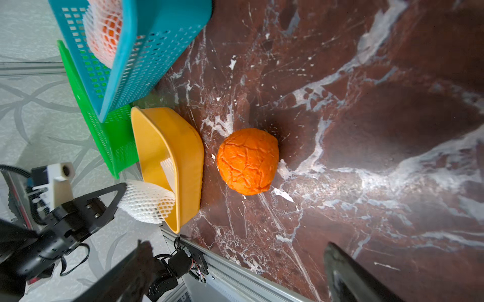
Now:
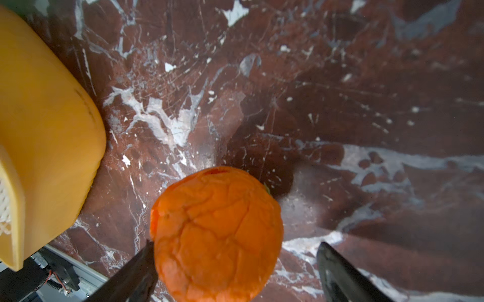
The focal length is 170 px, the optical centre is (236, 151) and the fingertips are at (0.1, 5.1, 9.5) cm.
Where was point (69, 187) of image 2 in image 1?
[192, 174]
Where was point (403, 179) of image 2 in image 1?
[327, 93]
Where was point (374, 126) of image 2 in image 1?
[299, 75]
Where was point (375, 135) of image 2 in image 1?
[302, 79]
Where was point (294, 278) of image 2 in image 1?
[314, 197]
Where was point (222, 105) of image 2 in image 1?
[240, 103]
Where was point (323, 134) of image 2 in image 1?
[282, 92]
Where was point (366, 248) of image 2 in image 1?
[338, 148]
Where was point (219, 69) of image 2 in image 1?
[234, 88]
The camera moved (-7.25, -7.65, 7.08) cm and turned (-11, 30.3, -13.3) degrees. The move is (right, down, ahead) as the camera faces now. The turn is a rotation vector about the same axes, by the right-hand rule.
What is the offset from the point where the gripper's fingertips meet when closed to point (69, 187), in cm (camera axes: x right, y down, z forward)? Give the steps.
Match in image 1: (192, 174)
Lens distortion: small
Corrected for the turn = (192, 174) rotated by (11, -30.3, 13.3) degrees = (66, 115)
Parallax in y = 115 - 187 = -72 px
Pixels from centre = 115 - 151 = -36 px
Depth = (focal length × move down - pixels from centre × move ahead) / parallax = (170 × (-7.65) - (-36) × 7.08) / (-72) = (-1300.5 - (-254.88)) / (-72) = -1045.62 / (-72) = 14.5 cm
Right of the camera ≈ -14.2 cm
Down from the camera ≈ 2.8 cm
From the fingertips = (right, down, depth) - fingertips = (-14.2, 2.8, 14.5) - (0.1, 5.1, 9.5) = (-14.3, -2.3, 5.0) cm
Would the fingertips close on that exact spot? no
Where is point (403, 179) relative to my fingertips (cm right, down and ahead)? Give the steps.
Match in image 1: (327, 93)
Lens distortion: small
Corrected for the turn = (327, 93) rotated by (11, -30.3, 13.3) degrees = (246, 76)
Parallax in x = 246 - 403 = -157 px
Pixels from centre = 246 - 236 = 10 px
Depth = (focal length × move right - pixels from centre × move ahead) / parallax = (170 × (-7.25) - 10 × 7.08) / (-157) = (-1232.5 - 70.8) / (-157) = -1303.3 / (-157) = 8.3 cm
Right of the camera = (x - centre x) × depth / focal length = (403 - 236) × 8.3 / 170 = 8.2 cm
Down from the camera = (y - centre y) × depth / focal length = (179 - 151) × 8.3 / 170 = 1.4 cm
From the fingertips = (right, down, depth) - fingertips = (8.2, 1.4, 8.3) - (0.1, 5.1, 9.5) = (8.1, -3.7, -1.2) cm
Would the fingertips close on that exact spot? no
